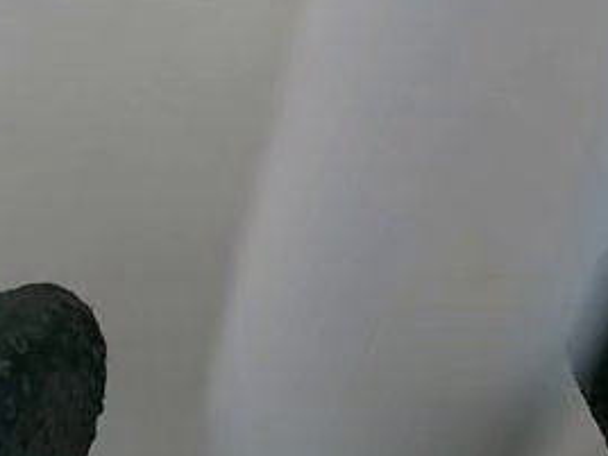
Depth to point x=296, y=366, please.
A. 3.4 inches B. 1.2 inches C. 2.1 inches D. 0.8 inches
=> A. 3.4 inches
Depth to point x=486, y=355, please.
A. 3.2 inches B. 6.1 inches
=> A. 3.2 inches
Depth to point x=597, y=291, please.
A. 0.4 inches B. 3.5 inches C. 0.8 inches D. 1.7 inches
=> B. 3.5 inches
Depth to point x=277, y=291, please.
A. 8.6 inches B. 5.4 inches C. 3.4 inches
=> C. 3.4 inches
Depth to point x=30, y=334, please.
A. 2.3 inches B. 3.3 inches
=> B. 3.3 inches
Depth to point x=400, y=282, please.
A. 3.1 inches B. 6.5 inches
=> A. 3.1 inches
